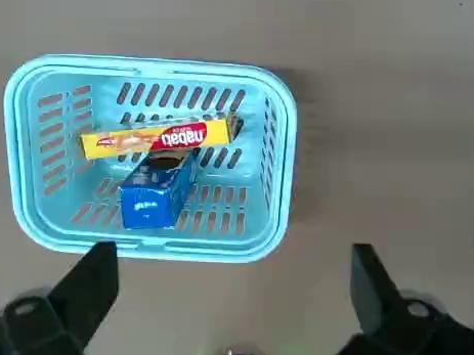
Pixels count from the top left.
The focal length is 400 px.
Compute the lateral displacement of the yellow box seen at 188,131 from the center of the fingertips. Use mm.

88 mm to the left

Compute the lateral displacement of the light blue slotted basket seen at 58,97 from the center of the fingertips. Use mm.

252 mm to the left

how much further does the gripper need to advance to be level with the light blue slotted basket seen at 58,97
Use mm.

~352 mm

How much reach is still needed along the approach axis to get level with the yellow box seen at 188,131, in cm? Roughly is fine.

~37 cm

